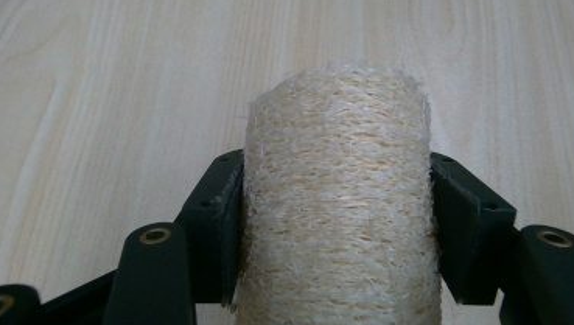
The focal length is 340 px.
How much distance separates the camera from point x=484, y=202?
64mm
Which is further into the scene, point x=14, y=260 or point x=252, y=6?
point x=252, y=6
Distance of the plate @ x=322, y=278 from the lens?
no plate in this image
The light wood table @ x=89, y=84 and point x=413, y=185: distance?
133mm
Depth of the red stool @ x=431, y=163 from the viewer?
not in this picture
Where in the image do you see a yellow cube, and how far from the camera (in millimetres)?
not in this picture
